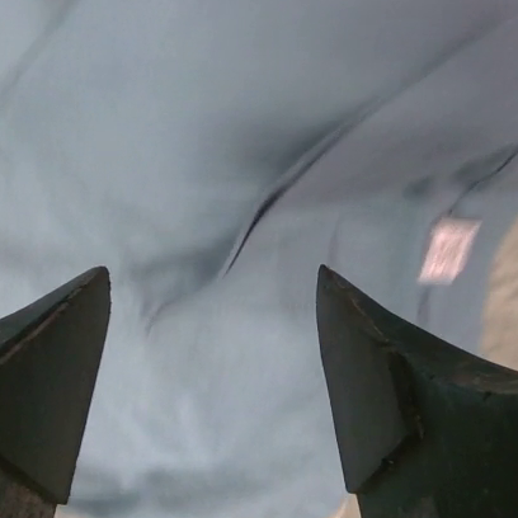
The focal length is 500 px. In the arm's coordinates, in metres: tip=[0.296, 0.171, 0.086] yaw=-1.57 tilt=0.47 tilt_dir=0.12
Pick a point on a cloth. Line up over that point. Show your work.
Cloth: pixel (208, 108)
Spot straight below the gripper: (228, 194)
Gap right in the picture: about -0.008 m
Gap up in the picture: about 0.037 m
Picture right, in the arm's axes = (cos(yaw), sin(yaw)) = (cos(-1.57), sin(-1.57)) = (0.001, -1.000)
Picture up, in the arm's axes = (-sin(yaw), cos(yaw)) = (1.000, 0.001)
Move = gap right * picture right + gap up * picture up = -0.008 * (0.001, -1.000) + 0.037 * (1.000, 0.001) = (0.037, 0.008) m
New position = tip + move = (0.296, 0.171) + (0.037, 0.008) = (0.333, 0.179) m
Distance to move = sqrt(0.037^2 + 0.008^2) = 0.038 m
Lined up to begin with (within 0.02 m)? 0.038 >= 0.02, so no
